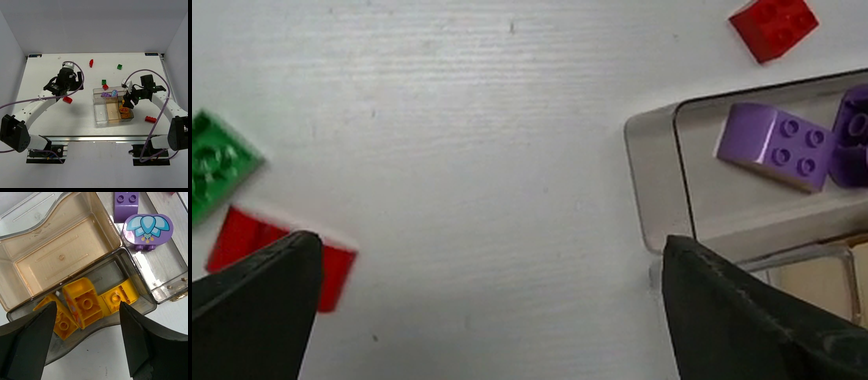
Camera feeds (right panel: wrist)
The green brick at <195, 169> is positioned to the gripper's left.
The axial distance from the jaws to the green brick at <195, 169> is 9 cm.
